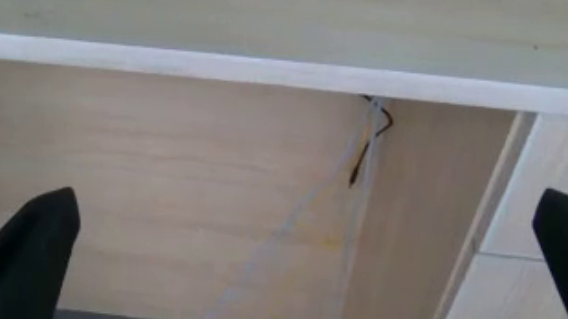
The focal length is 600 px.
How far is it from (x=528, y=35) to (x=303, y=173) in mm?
626

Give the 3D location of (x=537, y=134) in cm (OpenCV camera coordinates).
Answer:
(16.8, -1.5, 40.9)

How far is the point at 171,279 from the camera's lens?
124.0 cm

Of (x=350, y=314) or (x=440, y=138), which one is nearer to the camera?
(x=440, y=138)

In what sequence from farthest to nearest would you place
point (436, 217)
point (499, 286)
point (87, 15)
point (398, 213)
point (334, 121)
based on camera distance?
point (334, 121) → point (398, 213) → point (436, 217) → point (499, 286) → point (87, 15)

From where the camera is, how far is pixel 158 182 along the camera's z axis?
1.082m

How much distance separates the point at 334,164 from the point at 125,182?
1.222 feet

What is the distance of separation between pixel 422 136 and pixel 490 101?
295 millimetres

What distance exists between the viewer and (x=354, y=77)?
389mm

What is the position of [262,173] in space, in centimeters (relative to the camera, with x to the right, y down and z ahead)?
(-3.3, 2.6, 105.0)

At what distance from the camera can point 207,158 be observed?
3.409ft

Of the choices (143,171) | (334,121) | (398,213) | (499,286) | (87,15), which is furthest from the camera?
(143,171)

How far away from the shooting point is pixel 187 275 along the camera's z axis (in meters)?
1.228

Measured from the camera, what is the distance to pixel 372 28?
1.418 ft

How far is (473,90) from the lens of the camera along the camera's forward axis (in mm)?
389

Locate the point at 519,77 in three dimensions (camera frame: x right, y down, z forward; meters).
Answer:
(0.149, -0.050, 0.393)

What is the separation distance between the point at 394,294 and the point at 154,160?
507mm

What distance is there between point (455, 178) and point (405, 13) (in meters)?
0.159

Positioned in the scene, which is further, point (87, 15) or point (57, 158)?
point (57, 158)

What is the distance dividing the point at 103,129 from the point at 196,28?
652mm

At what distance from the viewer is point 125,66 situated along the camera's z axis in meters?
0.394

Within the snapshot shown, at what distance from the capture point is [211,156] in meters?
1.039

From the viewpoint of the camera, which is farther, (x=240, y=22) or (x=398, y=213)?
(x=398, y=213)
